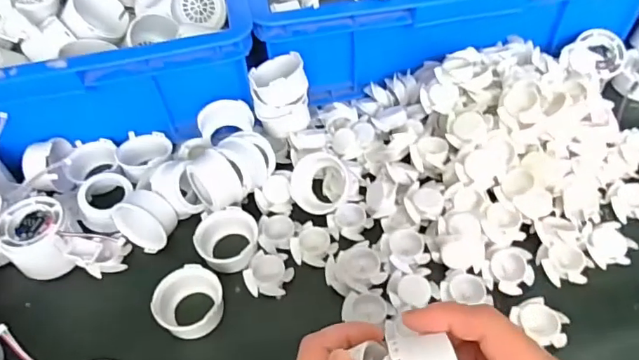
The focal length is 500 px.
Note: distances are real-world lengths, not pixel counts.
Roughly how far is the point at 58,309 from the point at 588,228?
455 mm

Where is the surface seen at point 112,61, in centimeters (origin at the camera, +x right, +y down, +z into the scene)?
(-18.2, -10.4, 44.4)

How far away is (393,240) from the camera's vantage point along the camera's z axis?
1.400ft

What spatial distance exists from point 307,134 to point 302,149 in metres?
0.02

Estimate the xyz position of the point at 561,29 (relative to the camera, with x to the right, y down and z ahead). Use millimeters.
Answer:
(256, -159, 534)

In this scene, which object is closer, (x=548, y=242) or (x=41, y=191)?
(x=548, y=242)

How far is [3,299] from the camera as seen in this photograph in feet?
1.36

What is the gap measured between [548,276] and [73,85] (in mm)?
442

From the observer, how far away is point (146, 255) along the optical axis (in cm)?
45.6

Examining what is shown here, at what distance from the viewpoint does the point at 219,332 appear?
16.05 inches

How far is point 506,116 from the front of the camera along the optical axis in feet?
1.45

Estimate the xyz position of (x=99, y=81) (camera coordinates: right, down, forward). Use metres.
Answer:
(-0.199, -0.089, 0.457)

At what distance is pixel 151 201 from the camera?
445mm

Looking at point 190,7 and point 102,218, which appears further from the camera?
point 190,7

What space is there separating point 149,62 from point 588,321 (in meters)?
0.43

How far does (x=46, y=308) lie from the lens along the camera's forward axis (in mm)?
424

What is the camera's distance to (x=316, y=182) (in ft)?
1.60

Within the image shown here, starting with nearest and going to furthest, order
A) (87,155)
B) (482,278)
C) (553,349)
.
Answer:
(553,349) < (482,278) < (87,155)

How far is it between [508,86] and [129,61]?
1.111ft

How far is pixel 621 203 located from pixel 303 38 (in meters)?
0.33

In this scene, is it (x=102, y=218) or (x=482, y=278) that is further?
(x=102, y=218)

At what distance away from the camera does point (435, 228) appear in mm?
436

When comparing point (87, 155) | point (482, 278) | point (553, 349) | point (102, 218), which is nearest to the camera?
point (553, 349)
